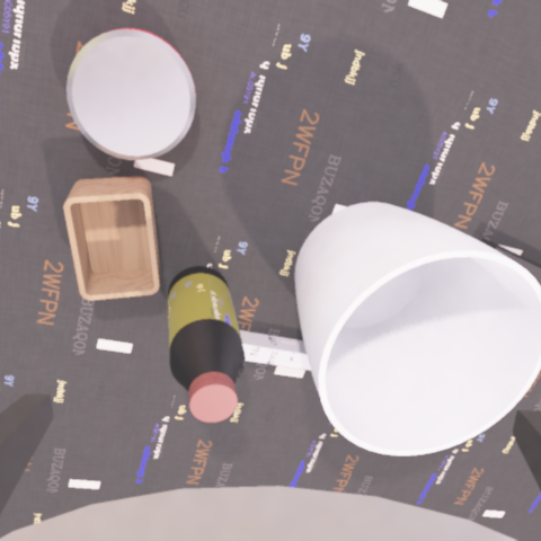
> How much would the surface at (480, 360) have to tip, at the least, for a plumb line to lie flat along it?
6 deg
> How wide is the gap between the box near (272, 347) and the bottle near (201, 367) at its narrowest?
0.03 m
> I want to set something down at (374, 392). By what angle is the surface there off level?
83 deg
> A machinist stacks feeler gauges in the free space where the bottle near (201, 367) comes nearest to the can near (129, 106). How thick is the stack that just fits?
0.11 m
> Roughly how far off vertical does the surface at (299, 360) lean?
89 deg
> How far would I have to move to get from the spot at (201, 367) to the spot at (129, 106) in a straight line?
0.18 m
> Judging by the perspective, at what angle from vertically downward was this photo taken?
28 deg
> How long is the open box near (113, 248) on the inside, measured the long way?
0.07 m
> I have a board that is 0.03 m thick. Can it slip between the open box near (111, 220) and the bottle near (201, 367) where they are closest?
no
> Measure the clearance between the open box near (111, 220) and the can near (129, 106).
0.02 m
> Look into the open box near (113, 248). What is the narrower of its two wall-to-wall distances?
0.05 m
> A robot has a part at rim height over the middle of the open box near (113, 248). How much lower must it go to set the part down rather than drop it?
0.04 m
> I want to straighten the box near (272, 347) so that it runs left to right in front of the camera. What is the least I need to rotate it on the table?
17 deg
